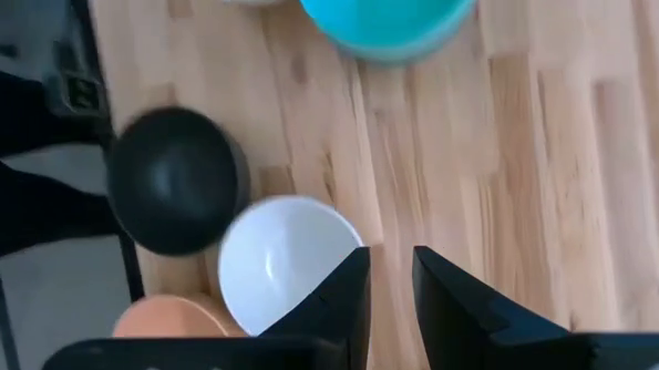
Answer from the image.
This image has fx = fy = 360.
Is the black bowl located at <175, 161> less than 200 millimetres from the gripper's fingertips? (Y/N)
N.
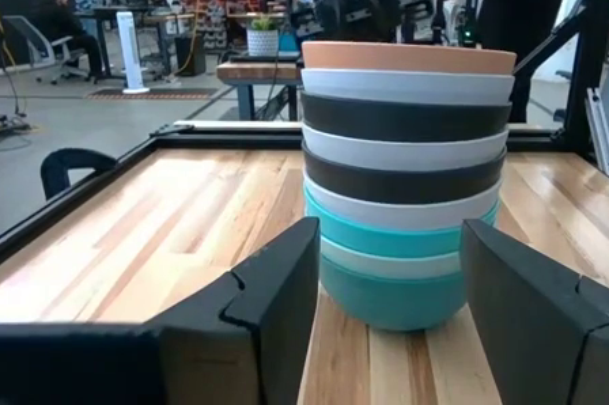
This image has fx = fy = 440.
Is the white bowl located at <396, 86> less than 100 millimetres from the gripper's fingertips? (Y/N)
N.
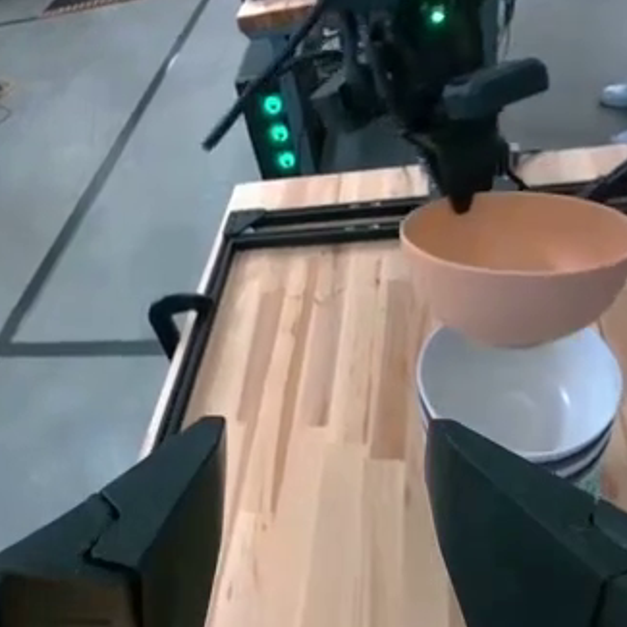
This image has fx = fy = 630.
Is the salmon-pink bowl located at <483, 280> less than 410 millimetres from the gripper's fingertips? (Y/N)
Y.
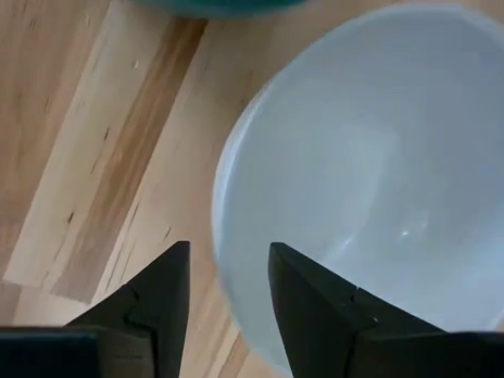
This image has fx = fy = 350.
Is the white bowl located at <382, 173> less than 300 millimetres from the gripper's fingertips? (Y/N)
Y.
